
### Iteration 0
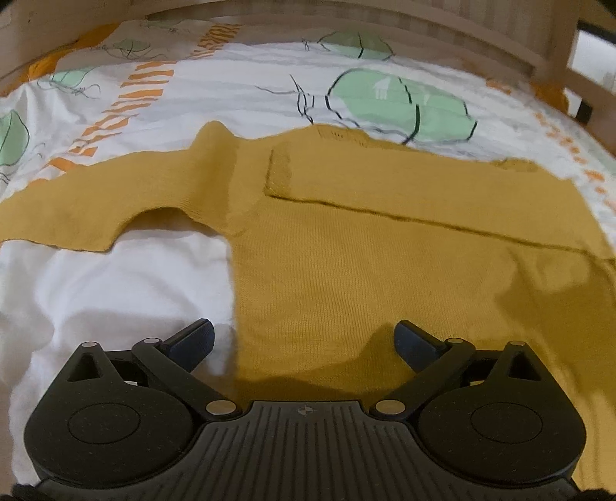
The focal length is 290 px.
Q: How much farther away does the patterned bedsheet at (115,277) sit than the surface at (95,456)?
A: It's 108 mm farther away.

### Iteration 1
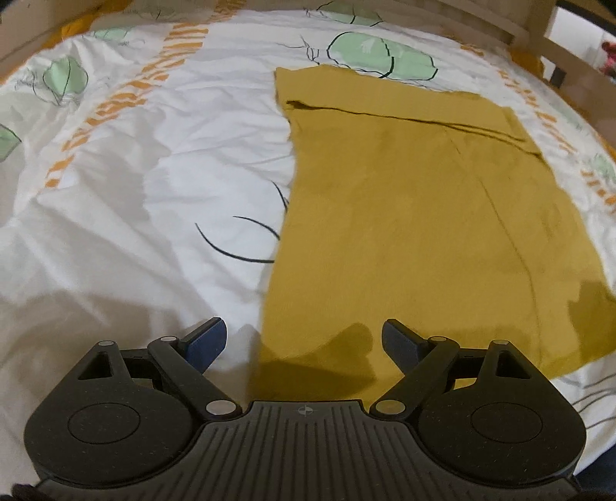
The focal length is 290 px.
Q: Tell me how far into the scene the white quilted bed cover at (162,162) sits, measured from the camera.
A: Somewhere near 226 mm.
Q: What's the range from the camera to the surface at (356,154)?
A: Roughly 250 mm.

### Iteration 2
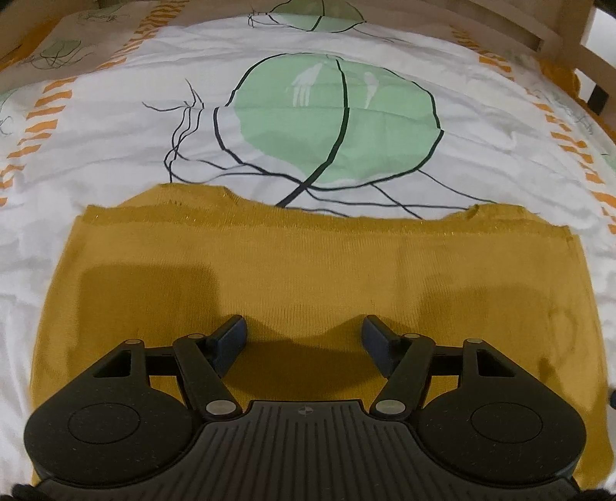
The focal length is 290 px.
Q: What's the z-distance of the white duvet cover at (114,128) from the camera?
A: Approximately 247 mm.
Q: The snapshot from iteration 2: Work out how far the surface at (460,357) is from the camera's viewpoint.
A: About 85 mm from the camera.

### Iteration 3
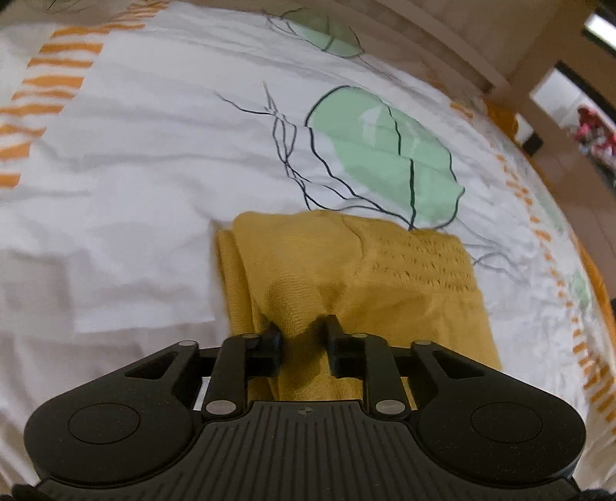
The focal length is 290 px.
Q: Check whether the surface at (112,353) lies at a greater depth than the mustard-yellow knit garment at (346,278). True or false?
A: false
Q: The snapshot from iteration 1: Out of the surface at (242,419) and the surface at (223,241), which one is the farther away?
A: The surface at (223,241), I'd say.
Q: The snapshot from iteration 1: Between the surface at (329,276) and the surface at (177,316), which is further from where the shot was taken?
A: It would be the surface at (329,276).
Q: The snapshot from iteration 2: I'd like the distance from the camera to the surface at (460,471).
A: Roughly 36 mm.
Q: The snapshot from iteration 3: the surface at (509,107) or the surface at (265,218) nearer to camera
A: The surface at (265,218) is closer.
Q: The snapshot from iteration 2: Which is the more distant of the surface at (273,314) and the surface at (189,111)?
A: The surface at (189,111), it's more distant.
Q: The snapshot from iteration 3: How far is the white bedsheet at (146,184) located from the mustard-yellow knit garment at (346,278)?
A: 140 mm
